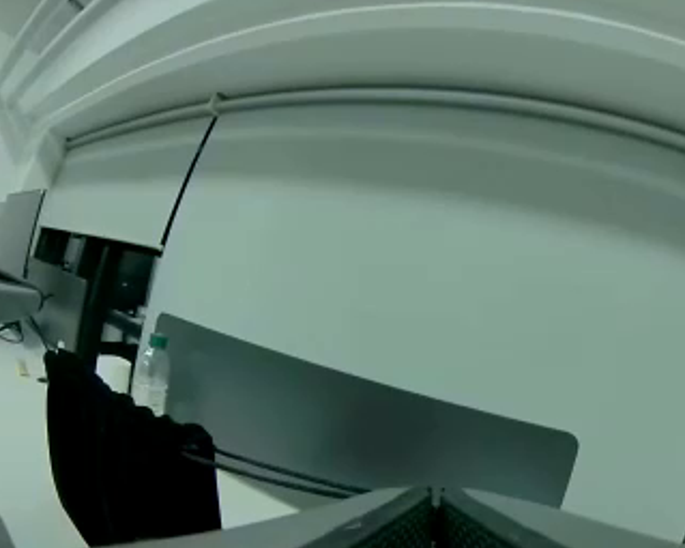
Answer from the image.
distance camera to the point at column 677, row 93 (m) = 0.464
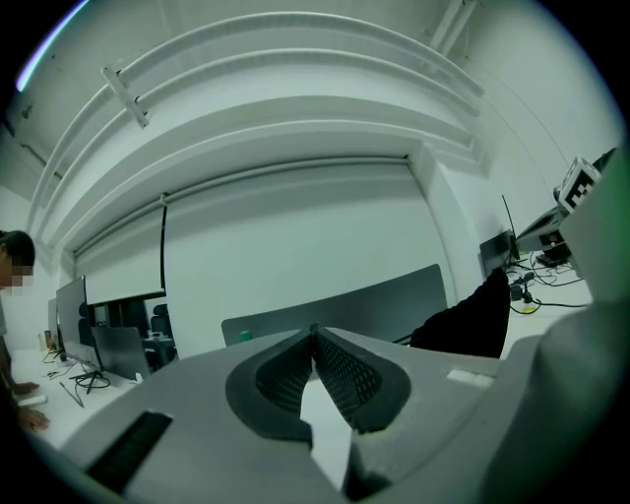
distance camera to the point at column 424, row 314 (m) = 0.446
